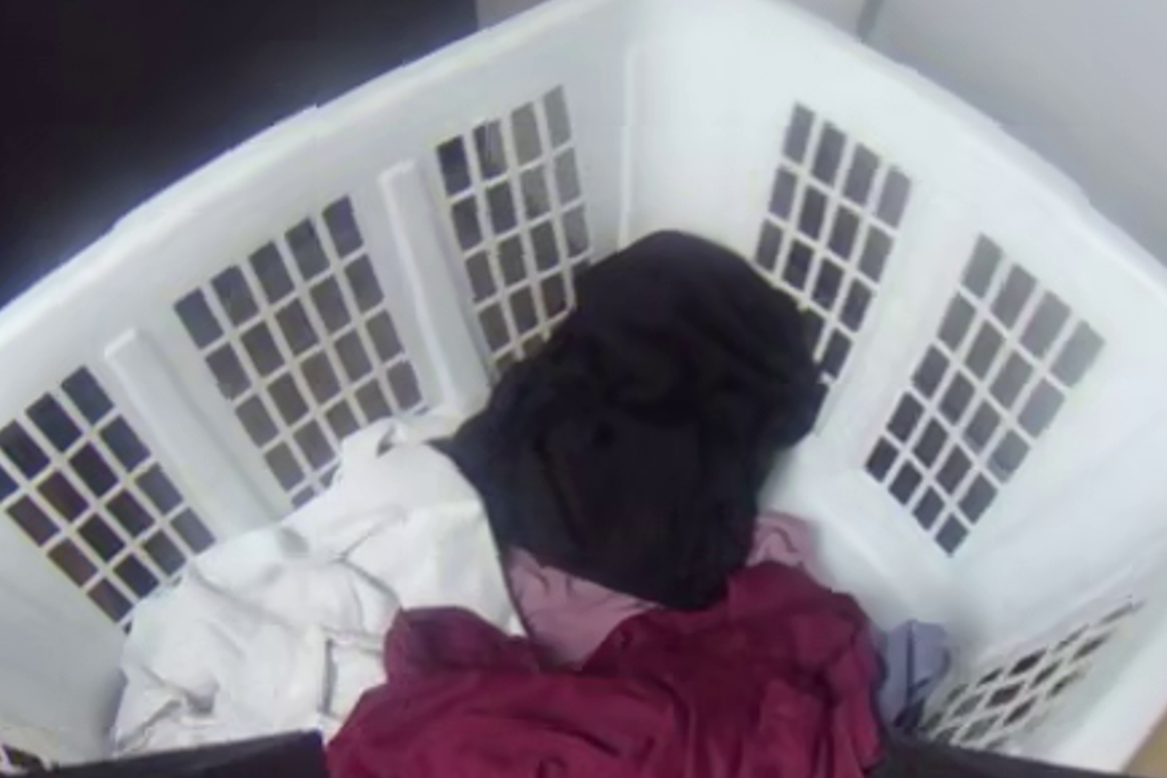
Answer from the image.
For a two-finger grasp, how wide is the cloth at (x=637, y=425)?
8.1 inches

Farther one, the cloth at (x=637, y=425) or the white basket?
the cloth

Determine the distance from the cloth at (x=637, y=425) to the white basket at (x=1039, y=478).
8.6 inches

